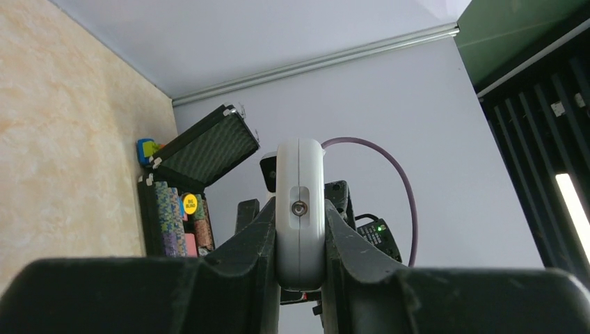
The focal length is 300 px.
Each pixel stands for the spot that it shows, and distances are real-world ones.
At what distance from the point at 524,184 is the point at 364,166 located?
2173 mm

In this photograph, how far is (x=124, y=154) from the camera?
0.591m

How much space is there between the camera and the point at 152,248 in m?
0.573

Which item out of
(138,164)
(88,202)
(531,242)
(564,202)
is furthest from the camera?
(564,202)

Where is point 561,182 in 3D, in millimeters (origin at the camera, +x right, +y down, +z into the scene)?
(1804, 108, 2050)

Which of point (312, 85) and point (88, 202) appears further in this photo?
point (312, 85)

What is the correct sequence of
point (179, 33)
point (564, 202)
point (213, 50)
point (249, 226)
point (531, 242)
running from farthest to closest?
point (564, 202) → point (531, 242) → point (213, 50) → point (179, 33) → point (249, 226)

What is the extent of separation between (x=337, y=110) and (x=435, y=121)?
0.307m

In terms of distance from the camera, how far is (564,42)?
167.7 centimetres

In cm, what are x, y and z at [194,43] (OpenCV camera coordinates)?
(-26.0, -30.4, 73.6)

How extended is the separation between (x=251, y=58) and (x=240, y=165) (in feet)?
1.043

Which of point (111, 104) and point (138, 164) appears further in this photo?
point (138, 164)

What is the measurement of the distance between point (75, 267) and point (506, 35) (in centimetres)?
224.2

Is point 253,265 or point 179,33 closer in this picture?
point 253,265

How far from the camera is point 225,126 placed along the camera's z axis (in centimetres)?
65.0

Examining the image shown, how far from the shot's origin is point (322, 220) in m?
0.103

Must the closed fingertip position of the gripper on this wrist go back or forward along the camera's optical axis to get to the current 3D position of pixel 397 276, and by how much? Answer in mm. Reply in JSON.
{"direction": "back", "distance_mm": 110}

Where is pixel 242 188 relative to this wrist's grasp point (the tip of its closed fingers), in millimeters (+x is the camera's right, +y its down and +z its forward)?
(-174, 47, 762)

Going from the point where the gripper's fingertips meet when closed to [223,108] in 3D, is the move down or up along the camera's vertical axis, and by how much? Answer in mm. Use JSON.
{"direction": "up", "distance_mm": 140}

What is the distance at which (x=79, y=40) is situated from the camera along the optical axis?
53.7cm

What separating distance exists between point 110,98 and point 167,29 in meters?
0.201

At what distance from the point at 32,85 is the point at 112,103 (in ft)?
0.609

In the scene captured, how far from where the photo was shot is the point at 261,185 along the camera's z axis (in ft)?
2.983

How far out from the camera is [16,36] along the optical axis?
0.404 meters

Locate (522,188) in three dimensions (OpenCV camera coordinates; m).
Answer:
(1.782, 0.169, 2.375)

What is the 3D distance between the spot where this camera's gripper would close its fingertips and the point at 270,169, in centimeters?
18.3

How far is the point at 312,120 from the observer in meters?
0.946
